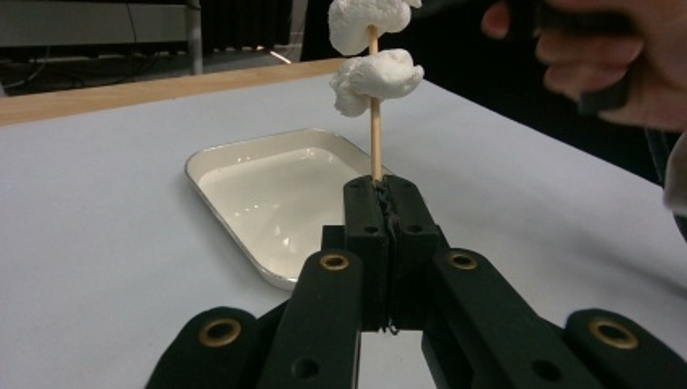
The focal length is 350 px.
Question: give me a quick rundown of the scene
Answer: A black gripper is holding a thin wooden stick upright with puffy white pieces skewered on it. A shallow white tray sits behind it on a pale tabletop. Part of a person's hand is visible at the upper right, holding something dark.

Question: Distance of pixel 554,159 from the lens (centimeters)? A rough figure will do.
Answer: 45 cm

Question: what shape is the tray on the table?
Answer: Rectangular with rounded corners

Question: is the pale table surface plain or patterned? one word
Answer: Plain

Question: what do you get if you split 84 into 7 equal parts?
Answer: Each part is 12.

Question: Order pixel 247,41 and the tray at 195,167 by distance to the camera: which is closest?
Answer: the tray at 195,167

